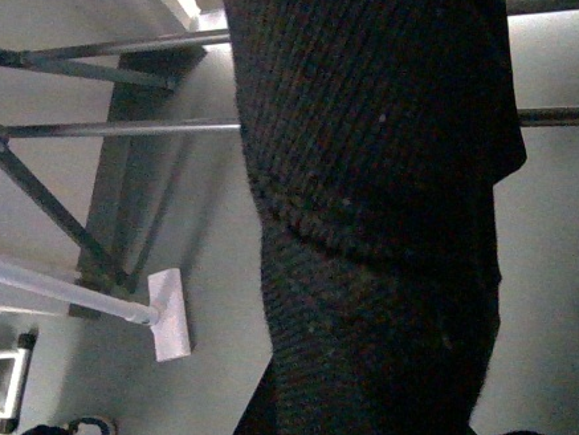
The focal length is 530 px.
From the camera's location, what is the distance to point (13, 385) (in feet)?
4.89

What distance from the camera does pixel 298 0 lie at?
0.197 ft

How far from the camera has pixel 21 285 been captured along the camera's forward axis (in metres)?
1.01

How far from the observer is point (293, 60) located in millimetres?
61

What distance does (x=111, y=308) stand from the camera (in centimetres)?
123.1

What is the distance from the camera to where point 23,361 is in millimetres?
1512
